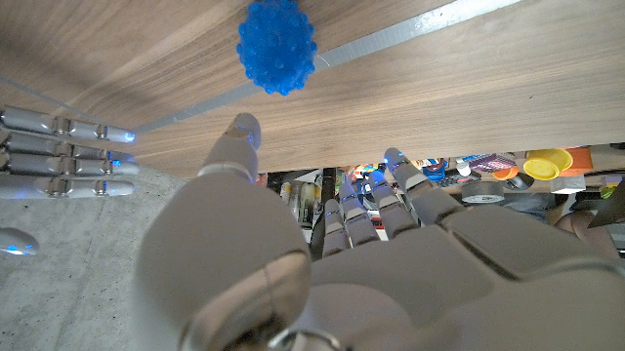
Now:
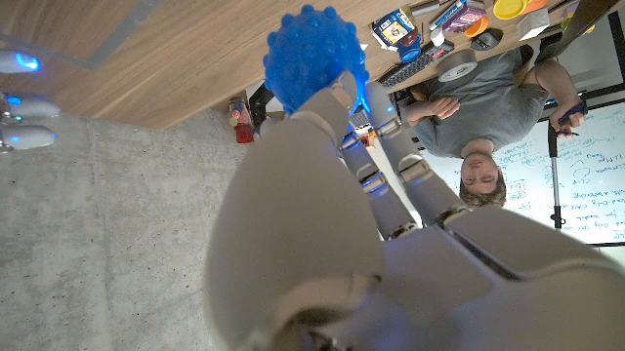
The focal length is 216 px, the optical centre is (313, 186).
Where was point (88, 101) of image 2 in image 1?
[123, 150]
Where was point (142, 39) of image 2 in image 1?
[177, 129]
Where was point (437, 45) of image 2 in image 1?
[462, 175]
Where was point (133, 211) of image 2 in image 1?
[124, 252]
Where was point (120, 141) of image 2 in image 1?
[140, 183]
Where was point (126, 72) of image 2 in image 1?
[159, 142]
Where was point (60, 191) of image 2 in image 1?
[63, 222]
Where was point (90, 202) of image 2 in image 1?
[86, 237]
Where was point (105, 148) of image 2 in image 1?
hidden
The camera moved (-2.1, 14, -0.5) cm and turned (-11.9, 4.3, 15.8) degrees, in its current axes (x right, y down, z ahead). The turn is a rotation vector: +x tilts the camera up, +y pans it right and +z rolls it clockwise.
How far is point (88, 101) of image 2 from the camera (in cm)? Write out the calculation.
Match in image 1: (123, 150)
Lens distortion: small, but non-square pixels can throw off triangulation
Estimated depth ≈ 54.2 cm
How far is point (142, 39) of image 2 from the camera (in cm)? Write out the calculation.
Match in image 1: (177, 129)
Lens distortion: small, but non-square pixels can throw off triangulation
Estimated depth ≈ 39.8 cm
